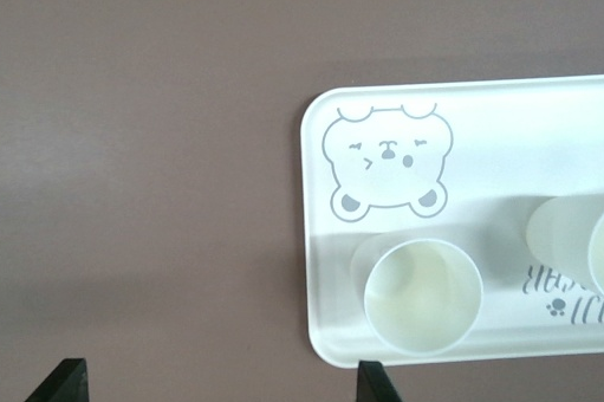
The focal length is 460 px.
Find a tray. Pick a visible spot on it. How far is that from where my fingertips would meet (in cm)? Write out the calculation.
Where the fingertips would meet: at (222, 385), depth ~ 16.4 cm
Tray: at (531, 135), depth ~ 36.0 cm
Ahead = object depth - fingertip depth = 36.0 - 16.4 = 19.6 cm
Right of the fingertips ~ 23.3 cm
Down from the fingertips ~ -12.3 cm
Total distance = sqrt(ahead**2 + right**2 + down**2) = sqrt(19.6**2 + 23.3**2 + (-12.3)**2) = 32.8 cm
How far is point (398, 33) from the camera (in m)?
0.353
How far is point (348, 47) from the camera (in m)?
0.354
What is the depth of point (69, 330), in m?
0.377
